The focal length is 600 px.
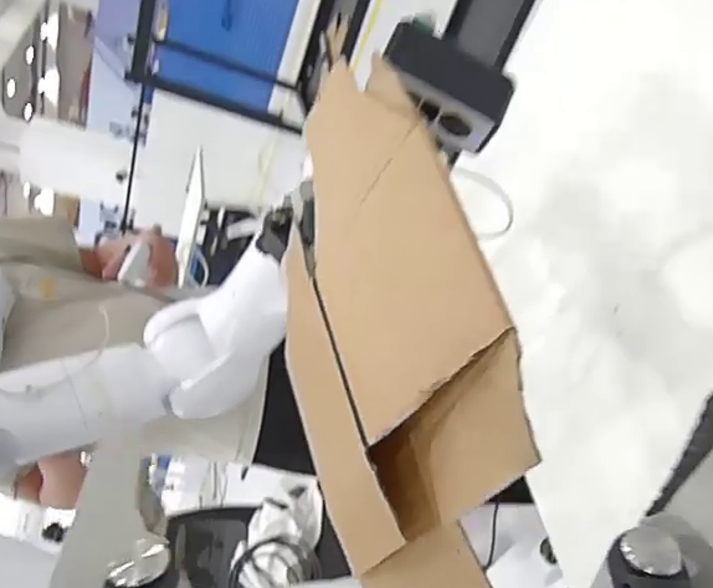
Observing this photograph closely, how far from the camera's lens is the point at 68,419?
610 mm

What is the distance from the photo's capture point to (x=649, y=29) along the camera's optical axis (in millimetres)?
499

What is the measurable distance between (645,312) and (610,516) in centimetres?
15.8

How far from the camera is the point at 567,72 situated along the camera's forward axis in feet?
1.962

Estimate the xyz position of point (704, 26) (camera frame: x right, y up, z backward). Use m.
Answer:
(0.250, 0.197, -0.440)

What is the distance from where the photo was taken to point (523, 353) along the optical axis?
1.871 ft

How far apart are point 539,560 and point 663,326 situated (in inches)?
23.78

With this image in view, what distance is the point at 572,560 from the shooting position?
446 mm

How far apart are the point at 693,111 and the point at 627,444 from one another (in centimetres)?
25.1

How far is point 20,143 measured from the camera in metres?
4.736

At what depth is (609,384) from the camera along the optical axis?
0.454 meters

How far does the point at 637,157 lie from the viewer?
48.0 cm

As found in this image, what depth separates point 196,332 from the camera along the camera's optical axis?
64.9cm

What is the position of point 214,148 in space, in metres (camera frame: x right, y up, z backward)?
(-1.008, 0.954, -4.326)

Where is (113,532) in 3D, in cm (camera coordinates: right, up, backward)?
(-4.2, -4.0, -9.7)
